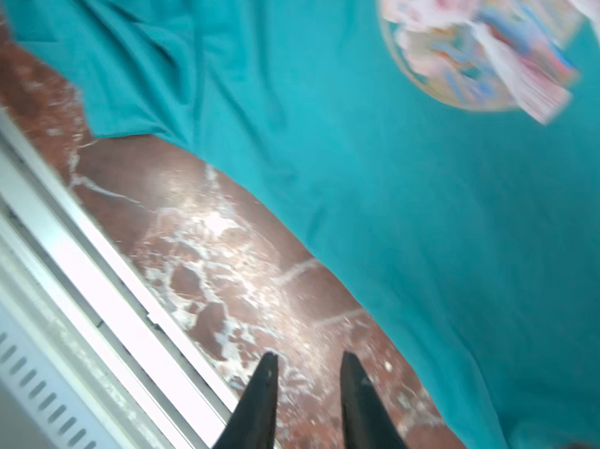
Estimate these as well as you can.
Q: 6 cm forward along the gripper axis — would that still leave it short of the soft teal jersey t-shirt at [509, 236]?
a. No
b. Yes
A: b. Yes
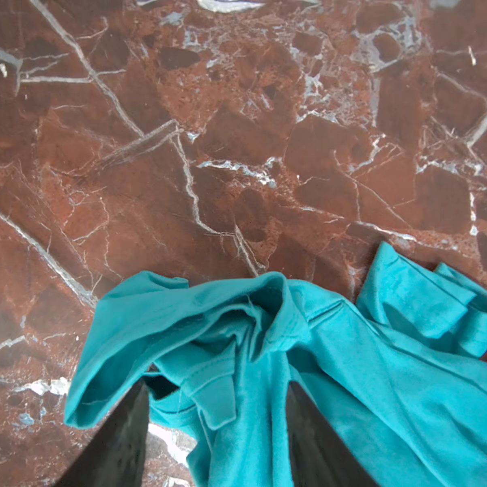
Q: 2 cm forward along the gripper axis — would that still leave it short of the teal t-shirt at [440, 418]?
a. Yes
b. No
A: a. Yes
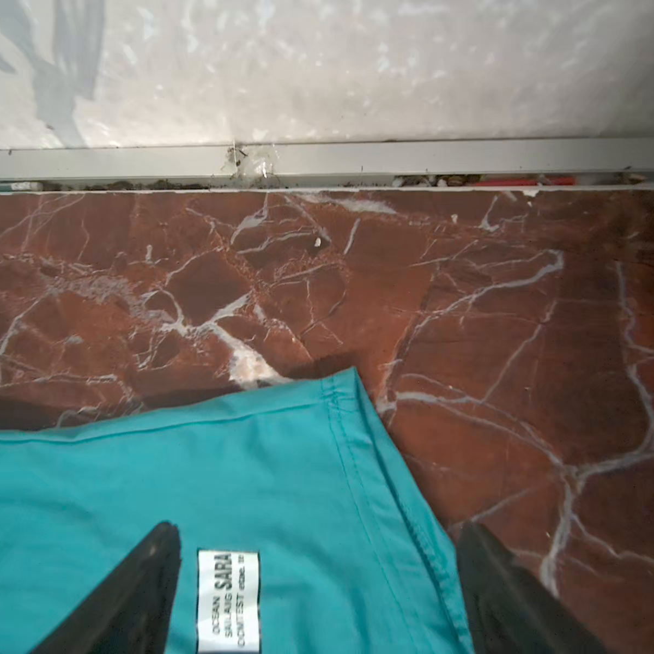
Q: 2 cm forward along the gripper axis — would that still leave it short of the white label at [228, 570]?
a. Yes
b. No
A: a. Yes
